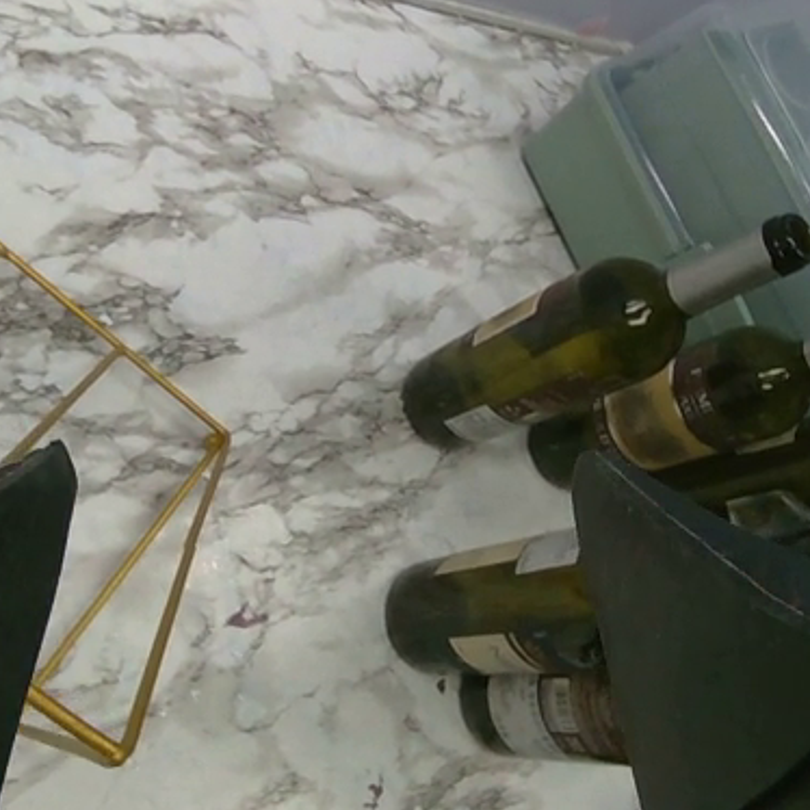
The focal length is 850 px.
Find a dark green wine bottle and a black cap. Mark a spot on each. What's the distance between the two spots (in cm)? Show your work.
Dark green wine bottle: pixel (494, 609), depth ≈ 46.7 cm
Black cap: pixel (789, 237), depth ≈ 39.9 cm
Offset in the image plane ≈ 23.4 cm
Depth offset = 46.7 − 39.9 = 6.8 cm
Distance = √(offset in the image plane² + depth offset²) = √(23.4² + 6.8²) = 24.4 cm
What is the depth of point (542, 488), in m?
0.67
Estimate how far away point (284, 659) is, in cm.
50.9
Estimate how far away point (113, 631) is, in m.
0.46
